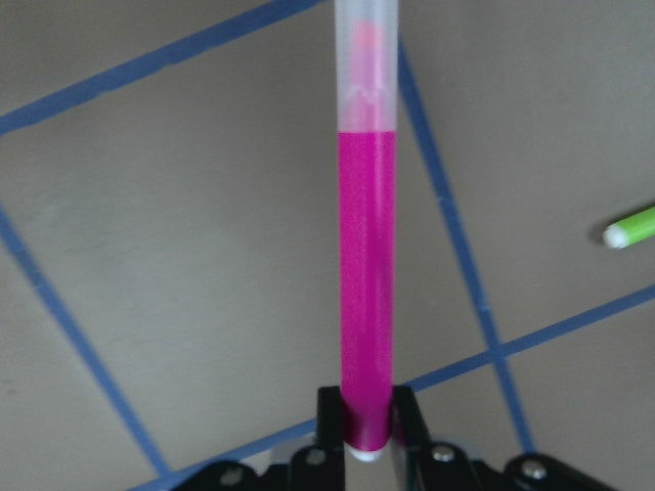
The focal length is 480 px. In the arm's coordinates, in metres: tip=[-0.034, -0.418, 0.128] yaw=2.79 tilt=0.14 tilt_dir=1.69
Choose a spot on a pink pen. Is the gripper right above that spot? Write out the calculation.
Pink pen: pixel (366, 23)
Where the gripper would land: (364, 416)
Offset right in the image ≈ -0.001 m
Offset up in the image ≈ 0.118 m
Image right, in the arm's axes = (cos(yaw), sin(yaw)) = (cos(2.79), sin(2.79)) = (-0.939, 0.344)
Image up, in the arm's axes = (-sin(yaw), cos(yaw)) = (-0.344, -0.939)
Move = offset right * image right + offset up * image up = -0.001 * (-0.939, 0.344) + 0.118 * (-0.344, -0.939) = (-0.040, -0.111) m
New position = tip + move = (-0.034, -0.418) + (-0.040, -0.111) = (-0.074, -0.529) m
Distance to move = sqrt((-0.040)^2 + (-0.111)^2) = 0.118 m
Lined up (within 0.02 m)? 0.118 >= 0.02, so no
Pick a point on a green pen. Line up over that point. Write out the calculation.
Green pen: pixel (632, 229)
Where the gripper would land: (364, 416)
Offset right in the image ≈ 0.179 m
Offset up in the image ≈ 0.032 m
Image right, in the arm's axes = (cos(yaw), sin(yaw)) = (cos(2.79), sin(2.79)) = (-0.939, 0.344)
Image up, in the arm's axes = (-sin(yaw), cos(yaw)) = (-0.344, -0.939)
Move = offset right * image right + offset up * image up = 0.179 * (-0.939, 0.344) + 0.032 * (-0.344, -0.939) = (-0.179, 0.032) m
New position = tip + move = (-0.034, -0.418) + (-0.179, 0.032) = (-0.213, -0.386) m
Distance to move = sqrt((-0.179)^2 + 0.032^2) = 0.182 m
Lined up before moving (within 0.02 m)? 0.182 >= 0.02, so no
